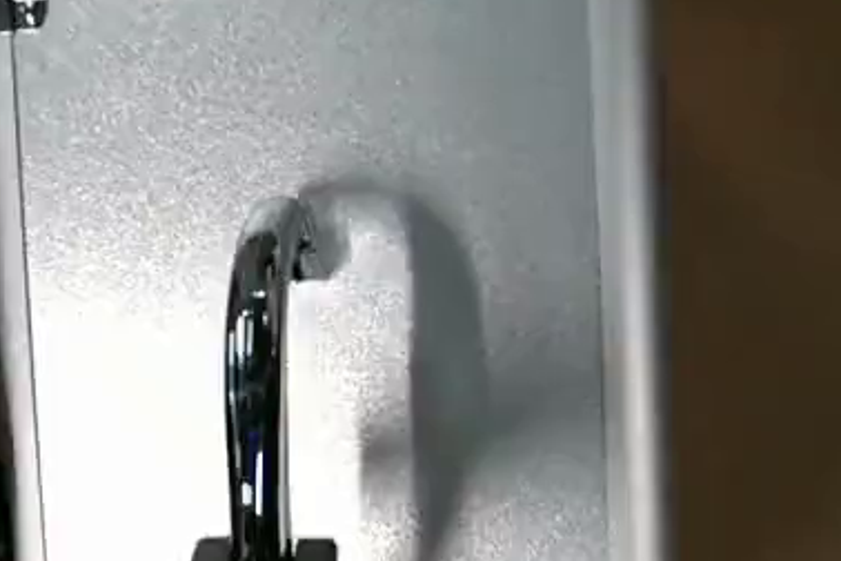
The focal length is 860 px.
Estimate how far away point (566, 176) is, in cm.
17.5
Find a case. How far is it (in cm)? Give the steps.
Location: (421, 61)
Edges: (1, 322), (655, 299)
Apparent size = √((655 - 1)² + (322 - 299)²) = 654 px
True size ≈ 15.0 cm
Depth = focal length · true size / apparent size = 860 · 15.0 / 654 = 19.7 cm
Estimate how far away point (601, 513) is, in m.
0.179
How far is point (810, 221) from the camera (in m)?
0.301
